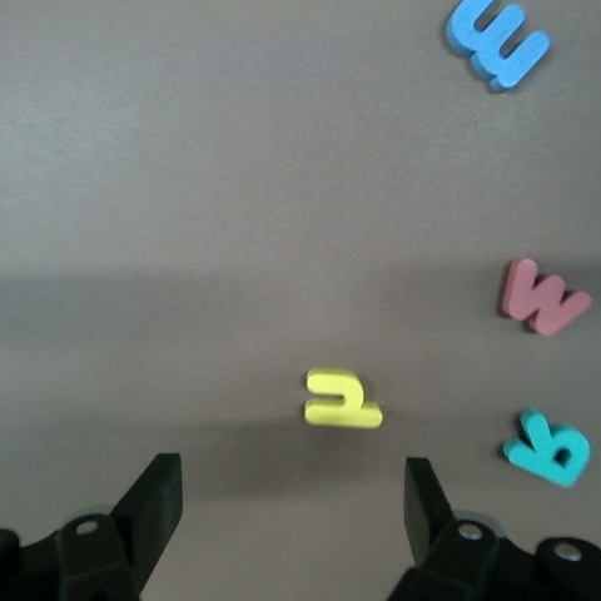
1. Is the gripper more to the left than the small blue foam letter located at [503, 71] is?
Yes
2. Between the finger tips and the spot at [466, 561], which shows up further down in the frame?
The spot at [466, 561]
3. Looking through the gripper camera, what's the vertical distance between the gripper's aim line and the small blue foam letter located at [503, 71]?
Up by 5.9 in
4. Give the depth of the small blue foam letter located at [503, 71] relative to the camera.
About 7.3 in
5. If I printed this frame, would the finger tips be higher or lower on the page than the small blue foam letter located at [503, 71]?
Lower
